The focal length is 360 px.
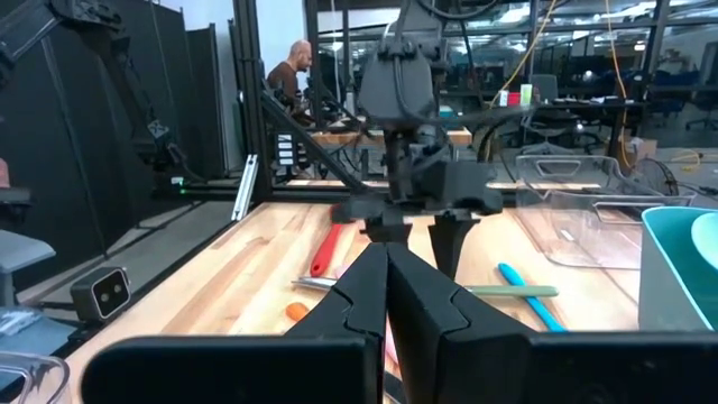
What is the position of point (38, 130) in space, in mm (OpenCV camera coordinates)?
(-1780, -391, 2020)

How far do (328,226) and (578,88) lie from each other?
420.8 centimetres

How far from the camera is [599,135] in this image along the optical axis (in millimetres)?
3797

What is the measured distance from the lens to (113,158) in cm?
252.5

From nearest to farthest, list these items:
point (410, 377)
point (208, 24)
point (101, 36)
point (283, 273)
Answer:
point (410, 377)
point (283, 273)
point (101, 36)
point (208, 24)

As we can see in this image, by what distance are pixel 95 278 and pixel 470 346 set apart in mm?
461

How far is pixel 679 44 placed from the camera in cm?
370.0

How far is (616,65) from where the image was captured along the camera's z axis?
3715 mm

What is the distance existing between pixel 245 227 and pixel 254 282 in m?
0.207

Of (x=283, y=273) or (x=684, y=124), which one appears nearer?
(x=283, y=273)

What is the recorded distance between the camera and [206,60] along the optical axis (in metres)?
3.561

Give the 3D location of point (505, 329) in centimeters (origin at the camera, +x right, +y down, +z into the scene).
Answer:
(2.4, 2.1, 5.9)

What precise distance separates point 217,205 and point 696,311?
776 millimetres

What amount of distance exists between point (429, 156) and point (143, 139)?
682 millimetres

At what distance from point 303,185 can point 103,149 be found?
2266 millimetres

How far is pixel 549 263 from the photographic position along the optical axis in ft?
1.669

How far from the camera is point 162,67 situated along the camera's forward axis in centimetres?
312.9

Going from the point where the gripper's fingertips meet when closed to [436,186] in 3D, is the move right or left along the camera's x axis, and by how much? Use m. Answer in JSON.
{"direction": "right", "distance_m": 0.063}

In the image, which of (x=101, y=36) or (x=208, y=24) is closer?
(x=101, y=36)

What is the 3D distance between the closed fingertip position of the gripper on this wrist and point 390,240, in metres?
0.241

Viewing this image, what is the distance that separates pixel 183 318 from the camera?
1.345 ft

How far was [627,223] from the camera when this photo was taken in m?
0.626

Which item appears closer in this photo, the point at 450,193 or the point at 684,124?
the point at 450,193

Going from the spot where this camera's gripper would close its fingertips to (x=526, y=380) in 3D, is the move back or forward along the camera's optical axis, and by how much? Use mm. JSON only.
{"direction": "back", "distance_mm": 71}

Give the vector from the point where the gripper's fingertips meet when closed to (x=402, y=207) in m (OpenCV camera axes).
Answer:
(0.034, -0.012, 0.246)

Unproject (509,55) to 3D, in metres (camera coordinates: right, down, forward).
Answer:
(1.704, -1.610, 4.023)

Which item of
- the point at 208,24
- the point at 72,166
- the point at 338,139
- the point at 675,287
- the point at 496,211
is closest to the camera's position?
the point at 675,287
